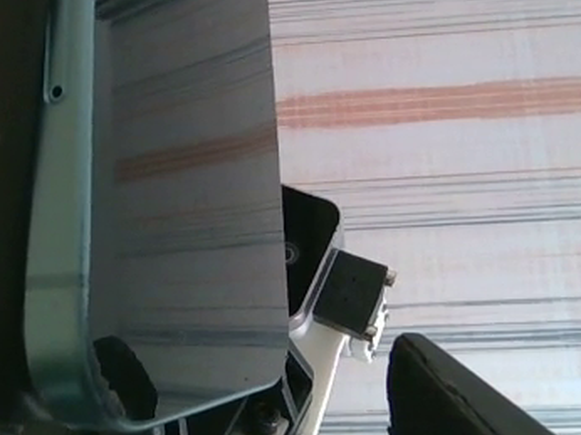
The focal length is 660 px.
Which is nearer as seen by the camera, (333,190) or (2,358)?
(2,358)

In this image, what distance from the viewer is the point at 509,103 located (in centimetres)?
67.2

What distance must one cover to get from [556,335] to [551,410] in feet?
0.22

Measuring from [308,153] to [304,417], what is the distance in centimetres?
49.0

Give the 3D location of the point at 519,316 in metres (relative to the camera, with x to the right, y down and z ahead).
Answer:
(0.208, 0.089, 0.653)

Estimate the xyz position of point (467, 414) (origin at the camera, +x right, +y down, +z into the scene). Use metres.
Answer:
(0.020, 0.022, 0.082)

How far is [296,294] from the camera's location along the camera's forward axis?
0.653ft

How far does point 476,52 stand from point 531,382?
0.32 meters

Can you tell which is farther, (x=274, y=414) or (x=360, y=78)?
(x=360, y=78)

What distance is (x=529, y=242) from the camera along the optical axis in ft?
2.17

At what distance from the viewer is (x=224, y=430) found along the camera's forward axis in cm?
15.6

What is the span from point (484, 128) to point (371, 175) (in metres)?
0.12

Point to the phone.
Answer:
(173, 81)

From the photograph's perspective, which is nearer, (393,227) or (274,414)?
(274,414)

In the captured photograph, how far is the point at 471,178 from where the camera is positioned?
664 mm

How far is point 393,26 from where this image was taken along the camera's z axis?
0.68 m

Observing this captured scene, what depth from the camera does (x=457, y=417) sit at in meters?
0.08

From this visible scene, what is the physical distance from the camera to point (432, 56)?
0.67 m
